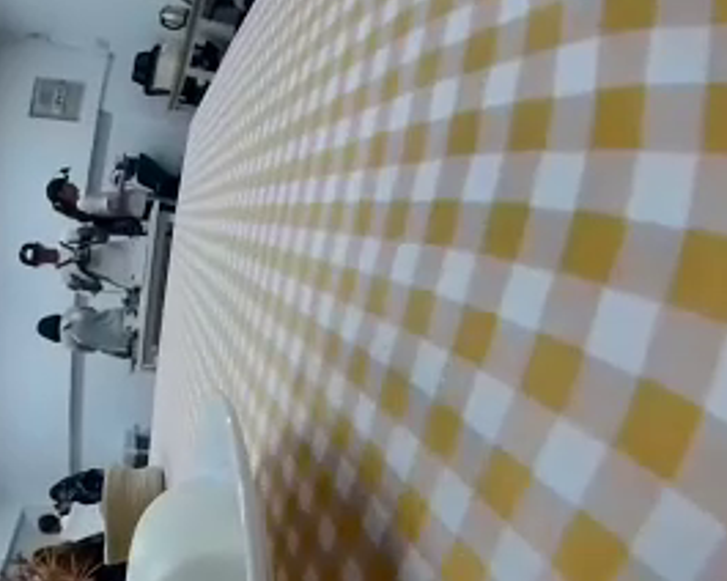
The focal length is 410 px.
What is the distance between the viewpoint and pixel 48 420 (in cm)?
383.7

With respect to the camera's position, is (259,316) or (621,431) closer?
(621,431)

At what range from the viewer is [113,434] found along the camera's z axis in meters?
4.345

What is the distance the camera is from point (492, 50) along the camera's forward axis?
0.101 metres

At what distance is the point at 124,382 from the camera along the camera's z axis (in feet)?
14.352

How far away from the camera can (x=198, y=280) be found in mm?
438

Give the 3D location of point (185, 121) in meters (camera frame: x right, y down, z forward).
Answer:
(-1.830, -1.922, 4.296)

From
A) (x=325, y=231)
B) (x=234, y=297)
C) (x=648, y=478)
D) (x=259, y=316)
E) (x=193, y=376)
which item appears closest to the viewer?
(x=648, y=478)

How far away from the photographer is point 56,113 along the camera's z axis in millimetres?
3632

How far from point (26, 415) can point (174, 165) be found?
340.7 cm

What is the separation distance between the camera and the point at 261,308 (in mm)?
223

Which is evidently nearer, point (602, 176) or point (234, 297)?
point (602, 176)

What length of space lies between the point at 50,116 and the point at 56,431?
3.637m

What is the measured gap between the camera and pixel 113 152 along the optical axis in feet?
13.058

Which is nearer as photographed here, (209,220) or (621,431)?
(621,431)

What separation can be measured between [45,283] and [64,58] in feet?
8.025

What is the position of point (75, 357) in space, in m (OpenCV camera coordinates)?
(-3.305, 0.632, 4.034)

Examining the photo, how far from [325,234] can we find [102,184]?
4799mm

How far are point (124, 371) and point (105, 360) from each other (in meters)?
0.274

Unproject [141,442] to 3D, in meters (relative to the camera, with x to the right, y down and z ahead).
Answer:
(-2.772, 1.832, 4.443)

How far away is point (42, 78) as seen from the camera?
3.513 meters

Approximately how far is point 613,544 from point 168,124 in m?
5.016

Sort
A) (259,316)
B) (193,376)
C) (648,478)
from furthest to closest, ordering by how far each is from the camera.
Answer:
(193,376) > (259,316) > (648,478)
